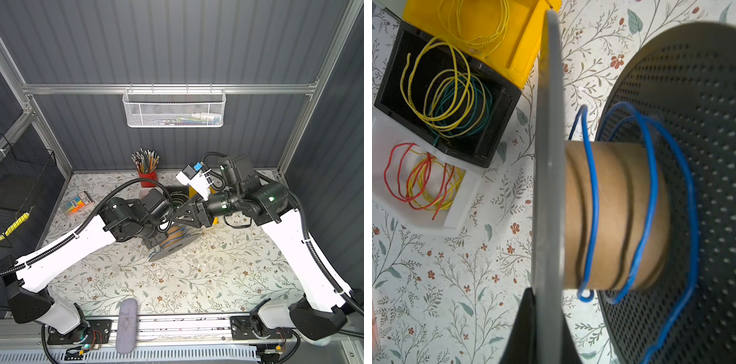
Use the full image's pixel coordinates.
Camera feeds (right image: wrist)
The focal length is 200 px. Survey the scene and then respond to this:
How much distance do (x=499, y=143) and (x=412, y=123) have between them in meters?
0.12

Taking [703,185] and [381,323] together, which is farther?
[381,323]

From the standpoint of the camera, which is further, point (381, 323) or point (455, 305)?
point (381, 323)

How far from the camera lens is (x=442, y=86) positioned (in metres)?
0.32

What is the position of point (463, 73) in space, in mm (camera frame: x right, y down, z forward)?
(-129, -144, 280)

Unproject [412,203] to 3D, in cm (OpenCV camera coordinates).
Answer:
(-23.4, 3.4, 32.0)

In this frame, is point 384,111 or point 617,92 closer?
point 617,92

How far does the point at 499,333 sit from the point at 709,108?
0.42 meters

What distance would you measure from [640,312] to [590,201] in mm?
70

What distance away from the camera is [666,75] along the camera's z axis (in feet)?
0.34

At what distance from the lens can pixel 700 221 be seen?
0.08 meters

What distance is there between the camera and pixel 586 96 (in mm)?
303

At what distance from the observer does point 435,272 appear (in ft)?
1.22

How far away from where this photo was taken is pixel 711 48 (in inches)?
3.19

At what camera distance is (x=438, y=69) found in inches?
12.03

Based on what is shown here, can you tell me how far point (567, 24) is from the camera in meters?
0.30

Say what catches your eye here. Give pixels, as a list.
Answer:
- grey spool (735, 188)

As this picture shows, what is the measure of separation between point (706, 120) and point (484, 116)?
0.961 feet
